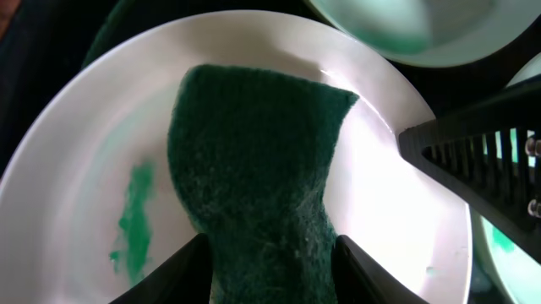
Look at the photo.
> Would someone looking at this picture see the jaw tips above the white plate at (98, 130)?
no
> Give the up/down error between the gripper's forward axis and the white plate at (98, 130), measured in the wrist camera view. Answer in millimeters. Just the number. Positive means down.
-35
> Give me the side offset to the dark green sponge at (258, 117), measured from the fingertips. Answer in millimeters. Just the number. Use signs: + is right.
-4
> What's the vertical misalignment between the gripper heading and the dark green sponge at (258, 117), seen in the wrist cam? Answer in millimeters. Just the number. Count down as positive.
-42
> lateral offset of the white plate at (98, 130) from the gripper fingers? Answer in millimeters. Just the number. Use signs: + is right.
-64
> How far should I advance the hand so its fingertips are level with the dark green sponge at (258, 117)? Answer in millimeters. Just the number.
17
